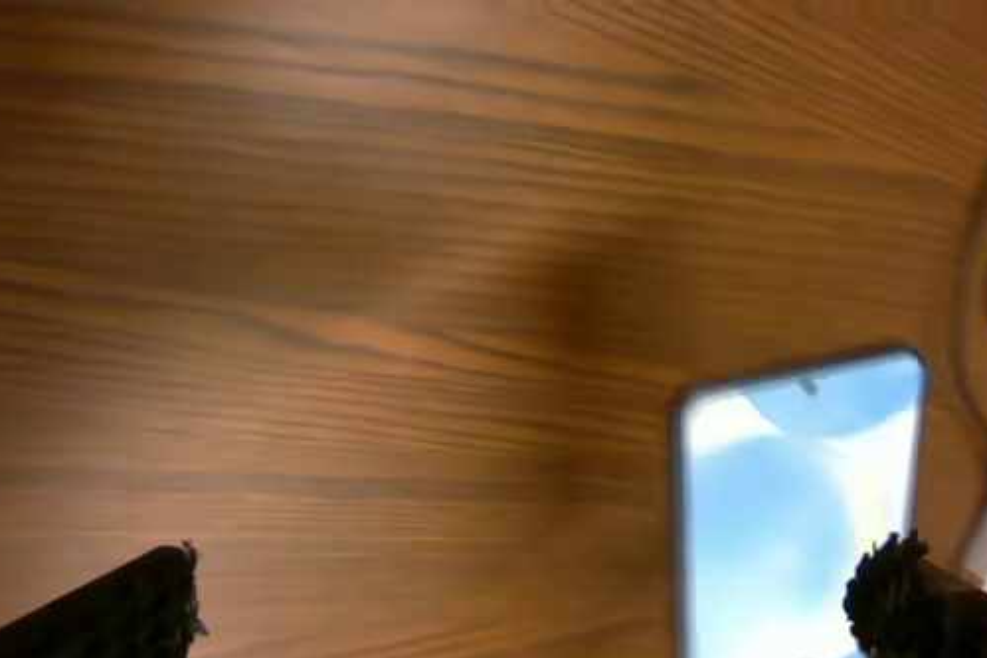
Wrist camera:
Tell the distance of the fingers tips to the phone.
roughly 12.4 cm
